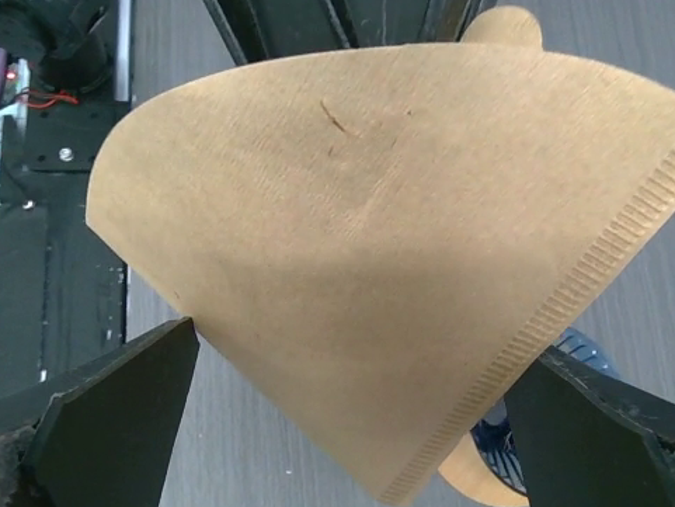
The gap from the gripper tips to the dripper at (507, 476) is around 19 centimetres.
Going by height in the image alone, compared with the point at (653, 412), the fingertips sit higher.
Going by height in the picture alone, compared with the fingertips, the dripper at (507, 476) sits lower.
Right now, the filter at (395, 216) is 5 centimetres from the gripper tips.
